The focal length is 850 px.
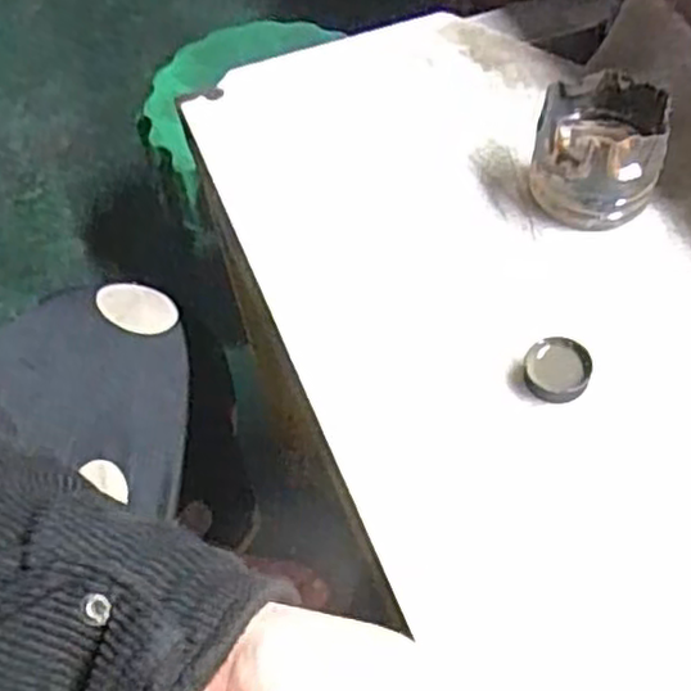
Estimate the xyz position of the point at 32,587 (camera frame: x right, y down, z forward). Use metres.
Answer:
(-0.093, 0.074, 0.256)

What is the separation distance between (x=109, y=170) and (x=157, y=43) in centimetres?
36.1

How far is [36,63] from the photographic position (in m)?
1.581

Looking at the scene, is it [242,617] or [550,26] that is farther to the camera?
[550,26]

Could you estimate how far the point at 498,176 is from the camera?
0.478 meters

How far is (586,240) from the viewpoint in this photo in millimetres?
443

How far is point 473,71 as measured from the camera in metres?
0.537

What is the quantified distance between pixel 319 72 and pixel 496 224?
0.515ft

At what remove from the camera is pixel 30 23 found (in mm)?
1657

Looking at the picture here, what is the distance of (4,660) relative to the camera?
254mm

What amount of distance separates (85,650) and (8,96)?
1399 millimetres

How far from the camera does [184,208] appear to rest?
3.253ft

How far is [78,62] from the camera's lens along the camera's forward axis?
158.8cm

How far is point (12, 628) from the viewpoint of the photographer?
0.835 ft

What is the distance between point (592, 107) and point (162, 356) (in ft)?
0.879

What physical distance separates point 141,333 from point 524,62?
10.90 inches

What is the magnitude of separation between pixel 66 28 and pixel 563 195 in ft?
4.705

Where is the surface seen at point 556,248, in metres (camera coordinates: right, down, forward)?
(0.110, -0.048, 0.446)

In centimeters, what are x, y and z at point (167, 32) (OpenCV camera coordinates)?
(-29.7, -52.1, 162.1)
